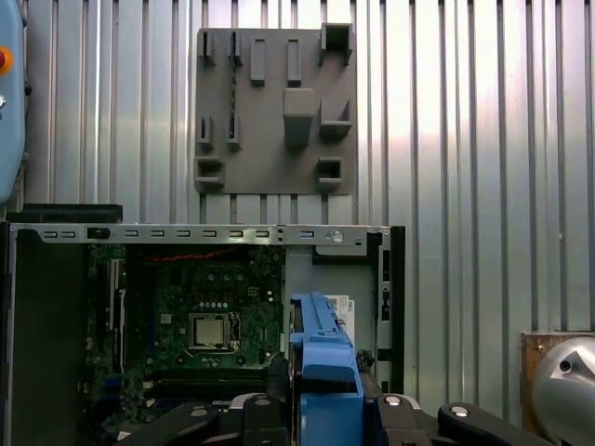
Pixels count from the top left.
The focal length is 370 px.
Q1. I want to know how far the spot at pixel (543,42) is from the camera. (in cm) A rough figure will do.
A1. 49cm

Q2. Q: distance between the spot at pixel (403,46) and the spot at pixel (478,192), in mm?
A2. 220mm

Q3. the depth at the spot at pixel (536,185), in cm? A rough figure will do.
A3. 49cm

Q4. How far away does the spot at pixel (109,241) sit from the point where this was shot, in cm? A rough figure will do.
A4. 31cm

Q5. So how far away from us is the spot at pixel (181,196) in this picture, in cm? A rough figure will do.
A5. 48cm

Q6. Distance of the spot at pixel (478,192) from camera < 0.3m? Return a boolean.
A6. false

